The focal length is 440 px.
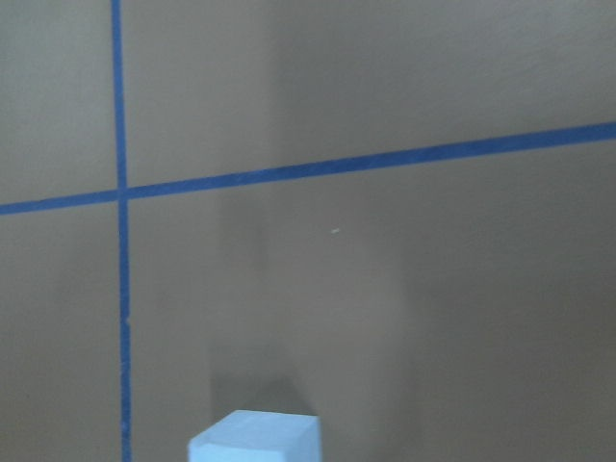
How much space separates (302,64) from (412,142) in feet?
0.34

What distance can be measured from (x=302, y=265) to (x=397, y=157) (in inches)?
4.02

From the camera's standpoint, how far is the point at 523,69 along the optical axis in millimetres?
278

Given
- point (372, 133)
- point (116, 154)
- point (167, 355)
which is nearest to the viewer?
point (372, 133)

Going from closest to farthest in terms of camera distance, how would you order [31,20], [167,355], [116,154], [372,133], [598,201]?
[598,201] < [372,133] < [167,355] < [116,154] < [31,20]

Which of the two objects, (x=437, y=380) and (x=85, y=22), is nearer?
(x=437, y=380)

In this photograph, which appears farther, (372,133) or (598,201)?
(372,133)

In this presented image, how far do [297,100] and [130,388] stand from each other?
272 millimetres

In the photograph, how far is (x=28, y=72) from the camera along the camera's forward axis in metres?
0.43

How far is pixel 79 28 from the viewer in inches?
16.37

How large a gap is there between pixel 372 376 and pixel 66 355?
275 millimetres

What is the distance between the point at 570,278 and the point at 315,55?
228 mm

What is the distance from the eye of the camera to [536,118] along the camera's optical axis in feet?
0.90

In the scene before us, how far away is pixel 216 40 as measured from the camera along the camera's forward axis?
1.185ft

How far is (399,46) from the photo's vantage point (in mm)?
307

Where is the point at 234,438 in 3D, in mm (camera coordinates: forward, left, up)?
(286, 48, -135)

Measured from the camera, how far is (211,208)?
1.164 ft

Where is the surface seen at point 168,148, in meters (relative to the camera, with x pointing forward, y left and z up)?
(0.371, 0.116, 0.067)

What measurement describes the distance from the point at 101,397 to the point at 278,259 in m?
0.20

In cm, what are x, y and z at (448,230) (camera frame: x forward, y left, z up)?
(29.1, -9.1, -0.1)

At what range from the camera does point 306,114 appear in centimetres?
32.9

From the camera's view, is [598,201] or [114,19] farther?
[114,19]

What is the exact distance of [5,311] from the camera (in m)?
0.42
